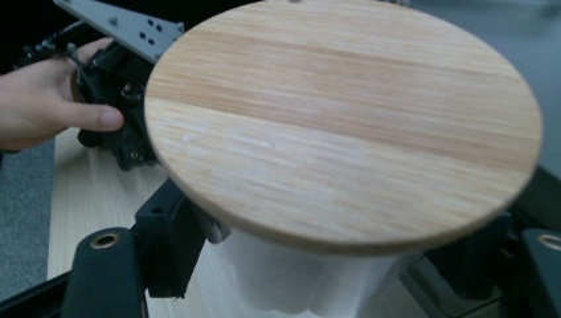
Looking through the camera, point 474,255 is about 6.8 centimeters away.
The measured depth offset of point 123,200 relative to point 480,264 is 19.4 centimeters.
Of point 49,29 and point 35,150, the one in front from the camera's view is point 49,29.
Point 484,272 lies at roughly 7.0 centimeters from the camera.
